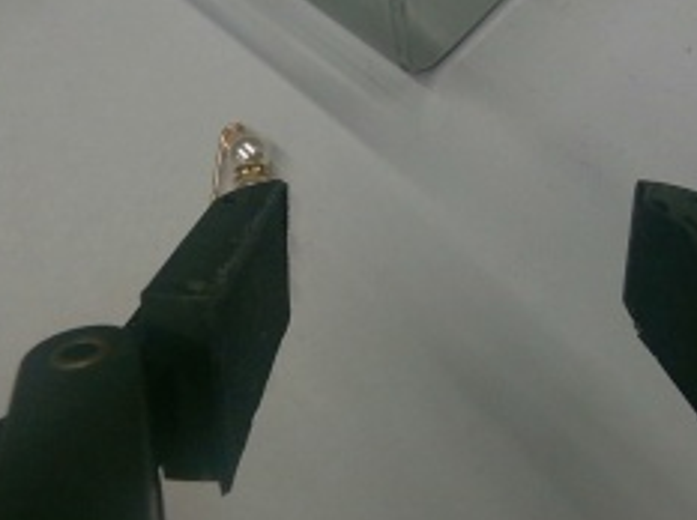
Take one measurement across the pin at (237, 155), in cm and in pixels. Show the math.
Real size ≈ 1.5 cm
Edges: (216, 162), (267, 146)
Size in pixels = sqrt((267 - 216)^2 + (162 - 146)^2) = 53 px
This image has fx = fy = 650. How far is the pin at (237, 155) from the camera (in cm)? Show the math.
Distance = focal length * real size / size in pixels = 650 * 1.5 / 53 = 18.4 cm
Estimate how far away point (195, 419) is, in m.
0.07
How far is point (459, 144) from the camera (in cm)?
18.2
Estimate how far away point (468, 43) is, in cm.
19.4
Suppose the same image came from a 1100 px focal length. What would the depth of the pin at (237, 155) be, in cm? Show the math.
Distance = focal length * real size / size in pixels = 1100 * 1.5 / 53 = 31.1 cm
